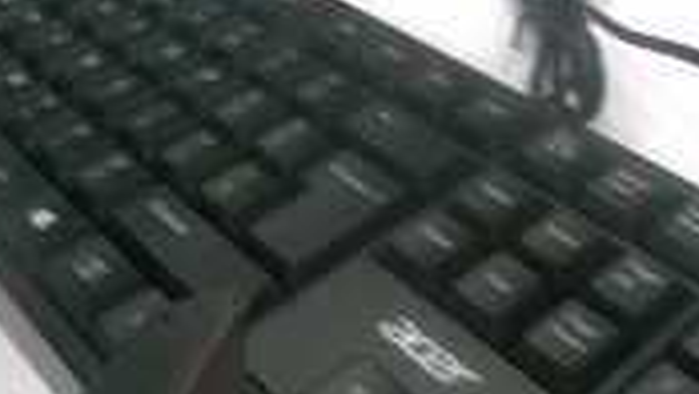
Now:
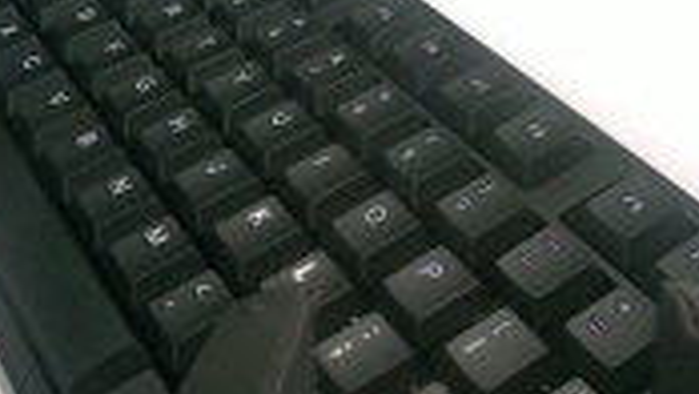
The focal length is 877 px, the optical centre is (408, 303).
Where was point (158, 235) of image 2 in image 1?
[17, 77]
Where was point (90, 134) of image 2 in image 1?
out of view
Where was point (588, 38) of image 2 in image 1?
out of view
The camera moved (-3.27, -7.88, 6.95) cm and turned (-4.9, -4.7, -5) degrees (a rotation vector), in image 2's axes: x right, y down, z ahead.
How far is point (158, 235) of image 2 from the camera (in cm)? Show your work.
Match in image 1: (17, 77)
Lens distortion: small
Without the rotation = (17, 77) rotated by (4.9, 4.7, 5) degrees = (115, -27)
Parallax in y = -27 - 235 = -262 px
Pixels from centre = -27 - 303 = -330 px
Depth = (focal length × move down - pixels from centre × move ahead) / parallax = (877 × (-7.88) - (-330) × 6.95) / (-262) = (-6910.76 - (-2293.5)) / (-262) = -4617.26 / (-262) = 17.6 cm
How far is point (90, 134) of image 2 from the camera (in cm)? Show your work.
Match in image 1: out of view, so can't triangulate
Depth ≈ 19.7 cm
